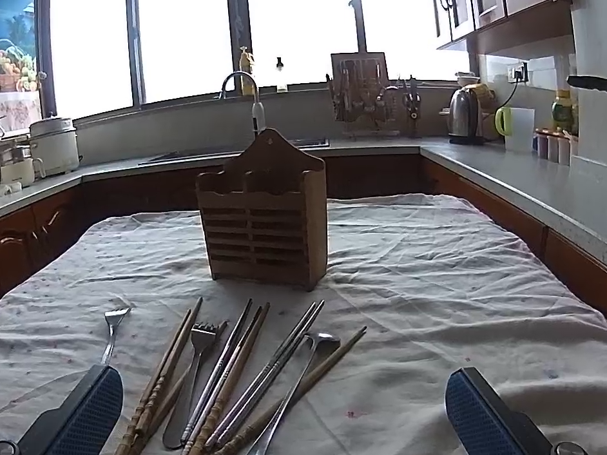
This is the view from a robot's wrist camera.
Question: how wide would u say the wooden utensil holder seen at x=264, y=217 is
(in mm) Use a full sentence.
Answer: The wooden utensil holder seen at x=264, y=217 measures 153 millimetres across.

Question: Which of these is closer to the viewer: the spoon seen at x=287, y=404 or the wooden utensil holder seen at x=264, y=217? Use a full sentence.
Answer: Of the two, the spoon seen at x=287, y=404 and the wooden utensil holder seen at x=264, y=217, the one nearest the camera is the spoon.

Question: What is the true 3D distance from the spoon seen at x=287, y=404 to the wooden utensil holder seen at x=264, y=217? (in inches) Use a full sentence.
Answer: The actual distance between the spoon seen at x=287, y=404 and the wooden utensil holder seen at x=264, y=217 is close to 9.1 inches.

